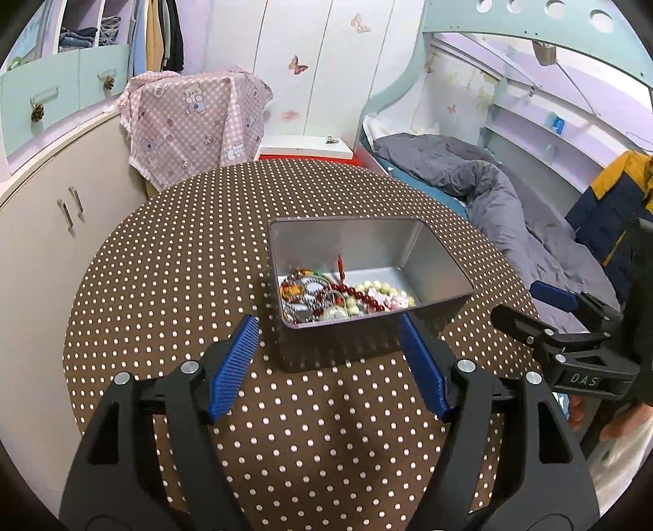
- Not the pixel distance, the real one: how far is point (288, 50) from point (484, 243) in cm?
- 155.0 centimeters
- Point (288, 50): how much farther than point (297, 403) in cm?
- 101.9 centimeters
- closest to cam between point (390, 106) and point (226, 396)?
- point (226, 396)
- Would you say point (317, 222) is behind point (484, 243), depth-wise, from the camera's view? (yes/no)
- no
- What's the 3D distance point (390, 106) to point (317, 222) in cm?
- 171.7 centimeters
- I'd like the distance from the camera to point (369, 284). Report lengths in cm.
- 23.4 centimeters
